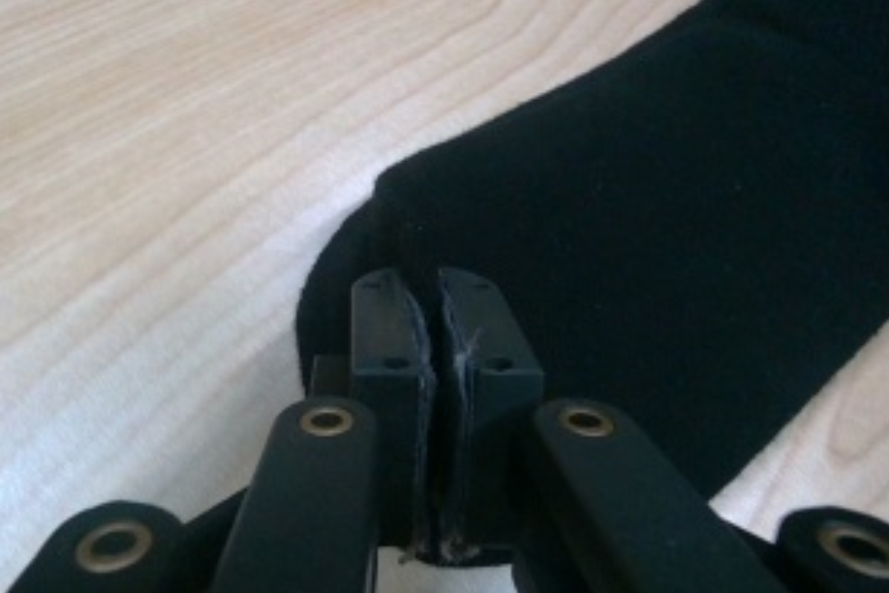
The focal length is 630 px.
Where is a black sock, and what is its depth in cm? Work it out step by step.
Location: (713, 207)
Edges: (586, 75), (795, 414)
Size in pixels = √((795 − 586)² + (414 − 75)²) = 398 px
True size ≈ 9.4 cm
Depth = focal length × true size / size in pixels = 630 × 9.4 / 398 = 14.9 cm
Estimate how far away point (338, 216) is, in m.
0.13
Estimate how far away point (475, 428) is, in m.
0.08
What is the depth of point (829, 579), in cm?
5.4
